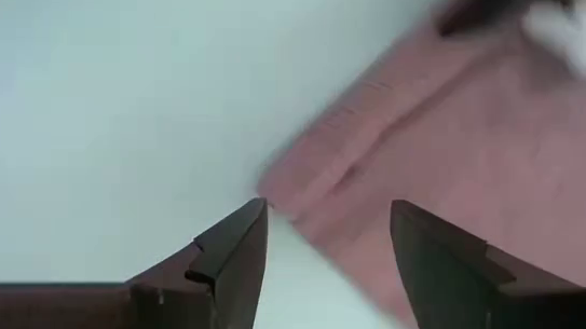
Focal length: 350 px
* **depth at pixel [310, 161]:** 28 cm
* **farther object (pixel [99, 224] | pixel [233, 282]):** pixel [99, 224]
* **straight-line distance pixel [432, 258] to pixel [313, 187]:** 20 cm
* **pixel [432, 258] distance from lens:** 8 cm
* **pixel [441, 100] depth value:** 29 cm
* **pixel [29, 120] distance from pixel [441, 100]:** 34 cm
* **depth at pixel [29, 120]:** 28 cm
